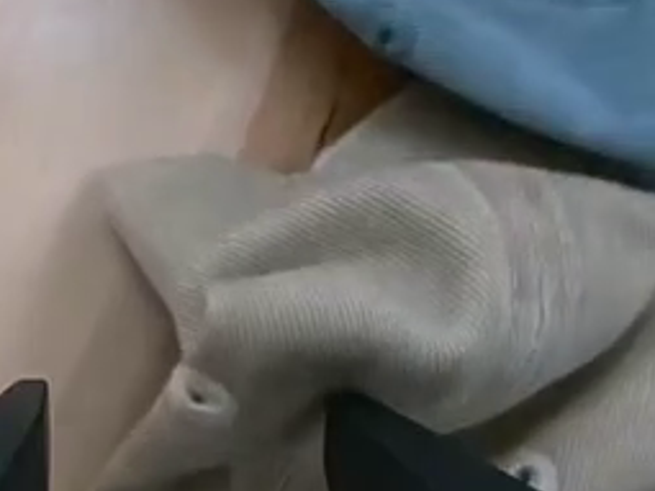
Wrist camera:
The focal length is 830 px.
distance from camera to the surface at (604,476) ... 131 mm.
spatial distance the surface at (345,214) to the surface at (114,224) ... 43 mm.
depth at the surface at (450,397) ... 115 mm.
